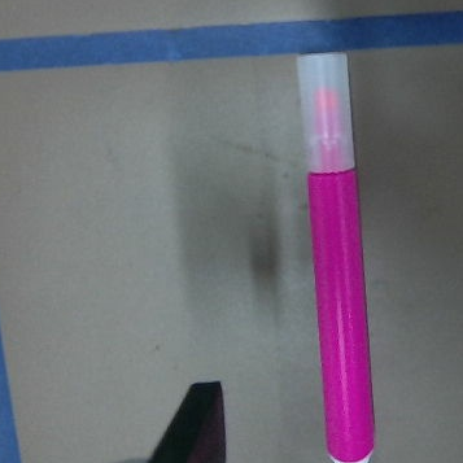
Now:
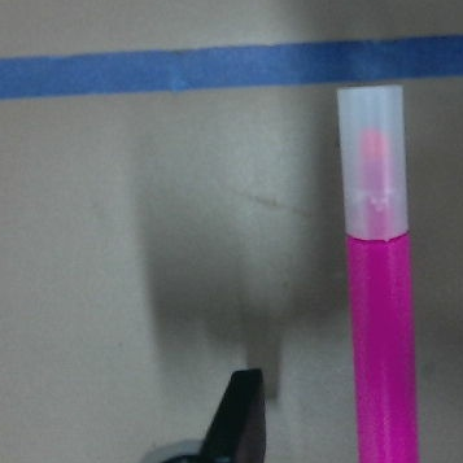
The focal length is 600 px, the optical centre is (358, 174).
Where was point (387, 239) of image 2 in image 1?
[336, 172]
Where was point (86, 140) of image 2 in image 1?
[102, 101]
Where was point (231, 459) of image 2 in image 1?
on the gripper
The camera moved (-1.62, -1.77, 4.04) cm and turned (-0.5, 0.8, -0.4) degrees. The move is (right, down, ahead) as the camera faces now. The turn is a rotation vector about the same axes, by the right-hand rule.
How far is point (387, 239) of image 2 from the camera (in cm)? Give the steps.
In image 1: (336, 172)
Lens distortion: small
Corrected for the turn = (336, 172) rotated by (0.5, -0.8, 0.4) degrees = (328, 167)
Shift in y = 167 − 239 = -72 px
Pixels from centre = 167 − 174 = -7 px
Depth = (focal length × move down − pixels from centre × move ahead) / shift = (600 × (-1.77) − (-7) × 4.04) / (-72) = (-1062 − (-28.28)) / (-72) = -1033.72 / (-72) = 14.4 cm
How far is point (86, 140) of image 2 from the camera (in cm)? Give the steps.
In image 1: (102, 101)
Lens distortion: small
Corrected for the turn = (102, 101) rotated by (0.5, -0.8, 0.4) degrees = (92, 93)
Shift in y = 93 − 140 = -47 px
Pixels from centre = 93 − 174 = -81 px
Depth = (focal length × move down − pixels from centre × move ahead) / shift = (600 × (-1.77) − (-81) × 4.04) / (-47) = (-1062 − (-327.24)) / (-47) = -734.76 / (-47) = 15.6 cm
